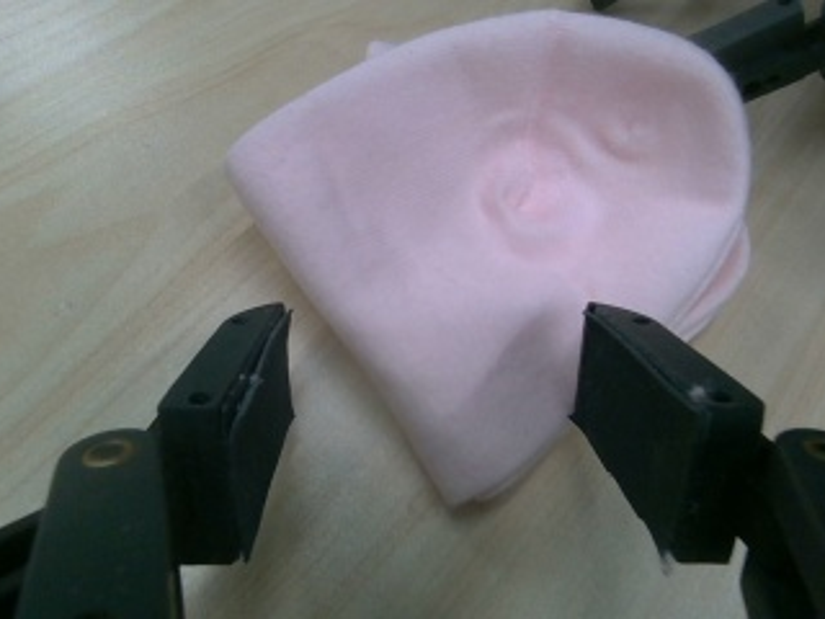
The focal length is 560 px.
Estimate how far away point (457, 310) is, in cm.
10.8
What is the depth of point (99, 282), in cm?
12.1
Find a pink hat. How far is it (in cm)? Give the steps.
Location: (506, 217)
Edges: (338, 334), (724, 72)
Apparent size = sqrt((724 - 338)^2 + (334 - 72)^2) = 467 px
Physical size ≈ 9.5 cm
Depth = focal length * physical size / apparent size = 560 * 9.5 / 467 = 11.4 cm
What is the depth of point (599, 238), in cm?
11.7
